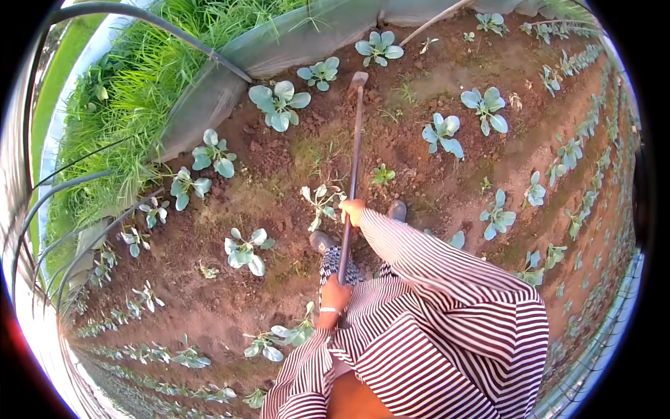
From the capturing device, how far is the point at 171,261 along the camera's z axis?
127.0cm

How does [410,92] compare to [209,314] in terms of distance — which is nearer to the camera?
[410,92]

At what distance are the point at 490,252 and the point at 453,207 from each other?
497 mm

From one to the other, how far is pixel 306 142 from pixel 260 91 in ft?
1.338

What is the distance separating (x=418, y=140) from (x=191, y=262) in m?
1.667

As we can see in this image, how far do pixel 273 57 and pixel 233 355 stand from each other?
2129mm

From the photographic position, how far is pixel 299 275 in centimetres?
126.7

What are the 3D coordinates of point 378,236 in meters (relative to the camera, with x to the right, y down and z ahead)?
(0.128, 0.085, 0.478)

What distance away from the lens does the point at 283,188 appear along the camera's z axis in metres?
1.246

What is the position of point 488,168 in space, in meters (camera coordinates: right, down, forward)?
(1.089, -0.205, 1.088)

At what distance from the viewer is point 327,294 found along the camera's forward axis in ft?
1.592

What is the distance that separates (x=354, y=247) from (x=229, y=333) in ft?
3.786

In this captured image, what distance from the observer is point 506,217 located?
35.56 inches

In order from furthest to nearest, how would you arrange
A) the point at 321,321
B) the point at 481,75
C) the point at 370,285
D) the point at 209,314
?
the point at 209,314, the point at 481,75, the point at 370,285, the point at 321,321

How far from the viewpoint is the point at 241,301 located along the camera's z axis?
4.205ft

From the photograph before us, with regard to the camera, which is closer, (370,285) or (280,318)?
(370,285)

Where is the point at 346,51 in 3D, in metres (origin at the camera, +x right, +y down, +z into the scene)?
(0.140, -0.897, 1.064)

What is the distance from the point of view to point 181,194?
3.670 feet

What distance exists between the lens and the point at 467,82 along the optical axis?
3.336 ft

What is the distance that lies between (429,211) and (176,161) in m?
1.681

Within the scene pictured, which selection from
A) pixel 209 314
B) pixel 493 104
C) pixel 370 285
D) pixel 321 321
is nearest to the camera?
pixel 321 321

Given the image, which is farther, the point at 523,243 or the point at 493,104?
the point at 523,243

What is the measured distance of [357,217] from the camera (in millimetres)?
589
